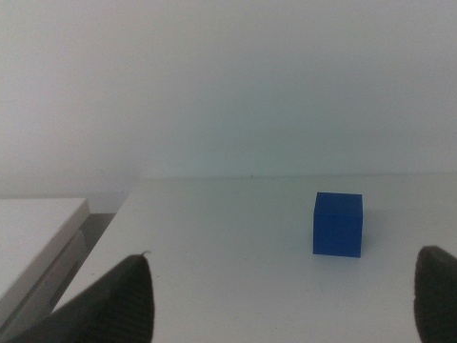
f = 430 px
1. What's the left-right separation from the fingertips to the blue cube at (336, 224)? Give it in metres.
0.066m right or so.
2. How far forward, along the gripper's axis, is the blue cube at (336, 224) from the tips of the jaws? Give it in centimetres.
Estimated 29.6cm.
